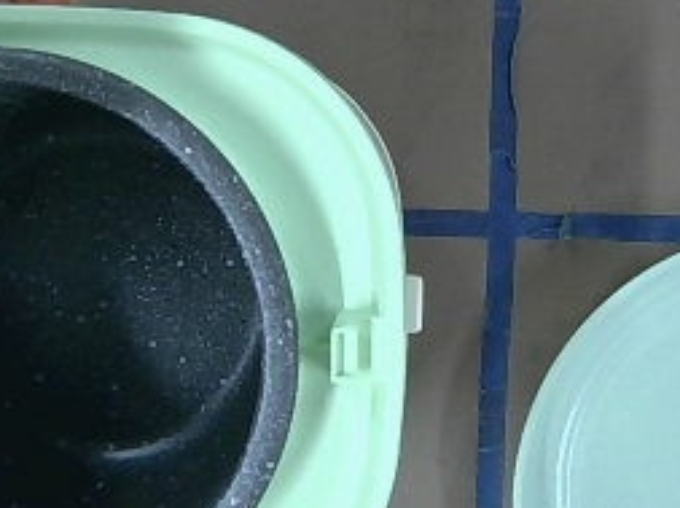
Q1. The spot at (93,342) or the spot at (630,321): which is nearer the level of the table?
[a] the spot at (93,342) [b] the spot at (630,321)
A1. b

